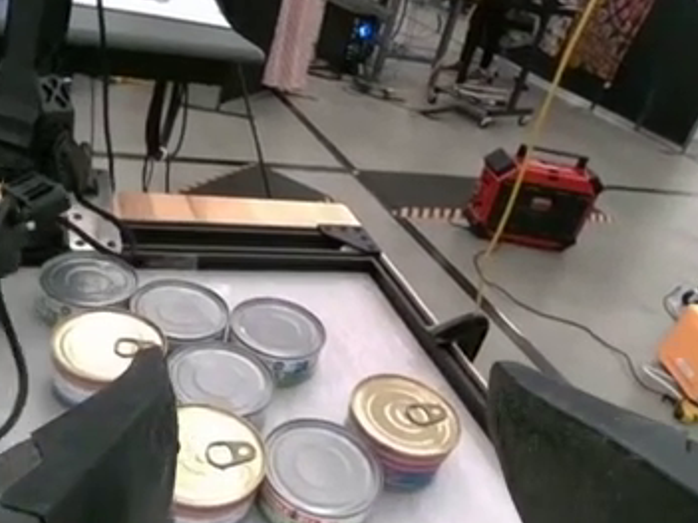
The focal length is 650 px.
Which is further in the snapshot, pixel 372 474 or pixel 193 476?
pixel 372 474

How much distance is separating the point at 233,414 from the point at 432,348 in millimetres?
259

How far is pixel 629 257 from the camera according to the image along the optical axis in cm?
333.6

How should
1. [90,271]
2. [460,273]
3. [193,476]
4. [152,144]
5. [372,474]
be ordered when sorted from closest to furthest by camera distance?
[193,476], [372,474], [90,271], [152,144], [460,273]

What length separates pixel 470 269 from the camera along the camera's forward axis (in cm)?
277.7

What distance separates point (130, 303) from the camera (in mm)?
559

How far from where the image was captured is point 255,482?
399mm

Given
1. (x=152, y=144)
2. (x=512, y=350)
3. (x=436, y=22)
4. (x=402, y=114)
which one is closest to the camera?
(x=152, y=144)

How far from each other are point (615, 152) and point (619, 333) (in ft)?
9.242

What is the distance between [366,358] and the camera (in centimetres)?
61.6

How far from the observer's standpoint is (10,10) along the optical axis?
0.499m

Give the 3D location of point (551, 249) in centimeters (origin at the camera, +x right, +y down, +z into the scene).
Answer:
(94.6, -5.4, 315.0)

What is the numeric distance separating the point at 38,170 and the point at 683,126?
19.137 ft

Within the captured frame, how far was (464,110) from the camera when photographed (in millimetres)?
4910

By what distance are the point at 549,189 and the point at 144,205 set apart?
2.474 m

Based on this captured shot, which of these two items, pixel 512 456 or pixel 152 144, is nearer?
pixel 512 456

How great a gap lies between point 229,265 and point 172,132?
92.5cm

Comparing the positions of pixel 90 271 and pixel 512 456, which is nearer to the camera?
pixel 512 456

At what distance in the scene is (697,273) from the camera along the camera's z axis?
11.086 feet

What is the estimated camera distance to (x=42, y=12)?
1.634 ft

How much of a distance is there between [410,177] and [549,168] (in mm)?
826

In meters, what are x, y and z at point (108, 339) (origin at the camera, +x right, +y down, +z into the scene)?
(-0.186, 0.060, 0.478)

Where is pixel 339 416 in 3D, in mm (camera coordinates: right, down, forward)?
(-10, 130, 536)
